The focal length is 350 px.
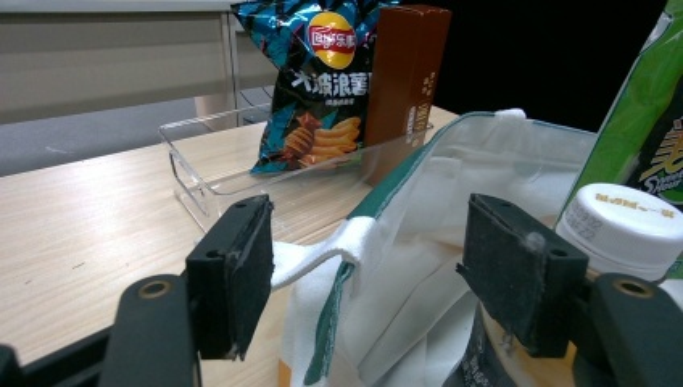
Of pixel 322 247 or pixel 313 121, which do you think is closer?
pixel 322 247

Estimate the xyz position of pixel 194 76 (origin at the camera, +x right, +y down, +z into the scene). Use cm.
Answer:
(-63.9, -50.9, 152.4)

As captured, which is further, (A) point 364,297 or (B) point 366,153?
(B) point 366,153

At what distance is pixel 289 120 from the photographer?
1.221 ft

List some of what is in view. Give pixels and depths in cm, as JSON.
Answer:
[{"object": "white bag handle", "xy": [321, 255], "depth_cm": 13.6}]

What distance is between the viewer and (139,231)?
327 millimetres

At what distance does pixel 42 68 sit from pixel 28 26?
131mm

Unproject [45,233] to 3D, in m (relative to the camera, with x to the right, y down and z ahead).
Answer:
(-0.270, 0.037, 0.318)

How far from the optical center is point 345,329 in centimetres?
25.0

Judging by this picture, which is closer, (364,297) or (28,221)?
(364,297)

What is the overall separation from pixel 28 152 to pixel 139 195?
1850 millimetres

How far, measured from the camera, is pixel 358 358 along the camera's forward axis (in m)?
0.233

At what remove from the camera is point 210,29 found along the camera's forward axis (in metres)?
1.472

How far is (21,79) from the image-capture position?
118.6 cm

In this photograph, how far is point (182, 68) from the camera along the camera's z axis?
147.7cm

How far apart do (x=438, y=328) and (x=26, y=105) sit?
5.193ft

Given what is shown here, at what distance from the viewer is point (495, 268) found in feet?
0.291
